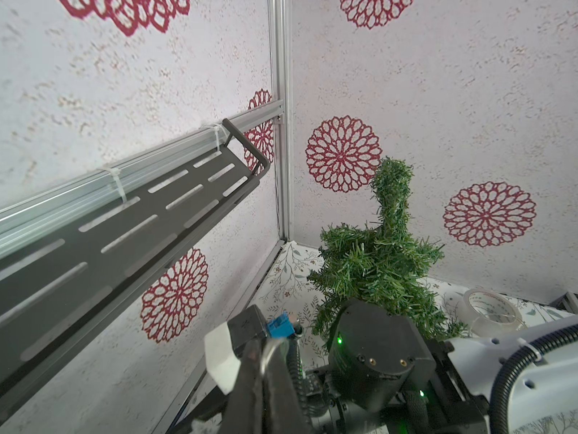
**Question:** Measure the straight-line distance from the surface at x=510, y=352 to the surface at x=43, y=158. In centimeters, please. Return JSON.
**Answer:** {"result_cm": 44.0}

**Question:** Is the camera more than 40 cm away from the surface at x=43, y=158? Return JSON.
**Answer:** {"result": false}

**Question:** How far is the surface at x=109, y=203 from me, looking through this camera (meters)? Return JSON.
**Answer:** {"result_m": 0.248}

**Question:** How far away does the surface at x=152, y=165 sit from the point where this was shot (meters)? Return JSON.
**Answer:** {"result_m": 0.297}

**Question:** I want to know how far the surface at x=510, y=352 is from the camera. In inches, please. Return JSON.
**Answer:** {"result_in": 8.5}

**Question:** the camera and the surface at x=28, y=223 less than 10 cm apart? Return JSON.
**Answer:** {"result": false}

